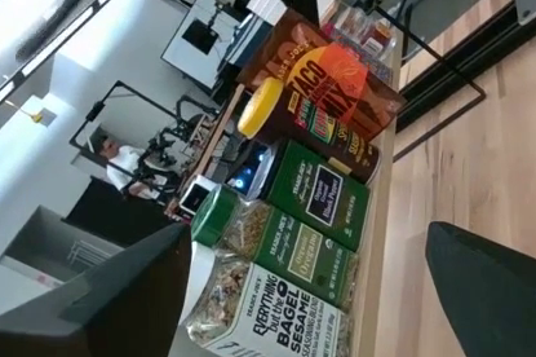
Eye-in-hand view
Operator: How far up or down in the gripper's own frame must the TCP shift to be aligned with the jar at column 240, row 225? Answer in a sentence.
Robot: For the arm to point straight at the jar at column 240, row 225, its up/down shift in the tool frame is 5.9cm down.
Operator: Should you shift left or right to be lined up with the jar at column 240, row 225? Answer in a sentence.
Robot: Relative to my fingers, the jar at column 240, row 225 is on my left.
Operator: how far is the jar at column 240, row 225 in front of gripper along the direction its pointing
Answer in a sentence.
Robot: Counting only the direction the gripper points, the jar at column 240, row 225 is ahead of the jaw tips by 12.6cm.
